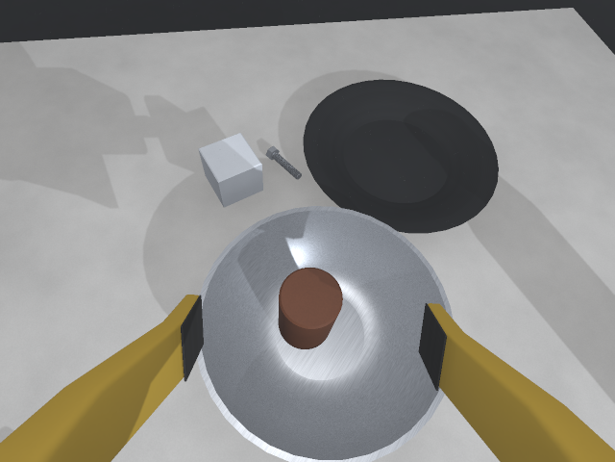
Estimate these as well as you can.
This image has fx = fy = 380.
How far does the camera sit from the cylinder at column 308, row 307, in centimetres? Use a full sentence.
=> The distance from the camera to the cylinder at column 308, row 307 is 18.9 cm.
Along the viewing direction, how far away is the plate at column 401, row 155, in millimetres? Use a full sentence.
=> The plate at column 401, row 155 lies at roughly 307 mm from the camera.
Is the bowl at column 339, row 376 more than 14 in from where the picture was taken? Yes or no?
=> no
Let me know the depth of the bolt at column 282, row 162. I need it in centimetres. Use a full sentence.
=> The z-distance from the camera to the bolt at column 282, row 162 is 29.2 cm.
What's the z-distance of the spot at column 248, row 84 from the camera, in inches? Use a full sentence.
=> The spot at column 248, row 84 is at a depth of 13.4 in.
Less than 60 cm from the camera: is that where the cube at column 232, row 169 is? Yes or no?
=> yes
